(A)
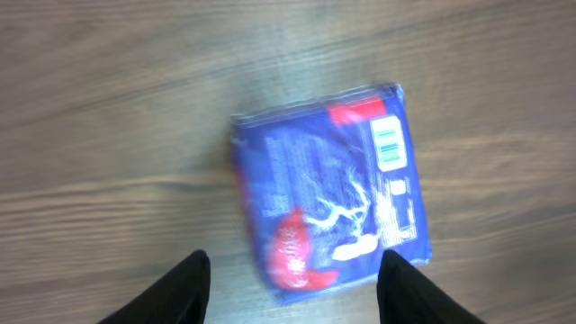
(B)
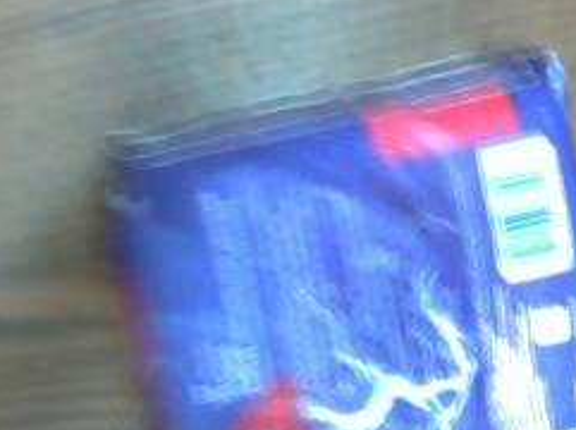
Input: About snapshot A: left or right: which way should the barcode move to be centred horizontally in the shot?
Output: left
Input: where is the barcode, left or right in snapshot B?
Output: right
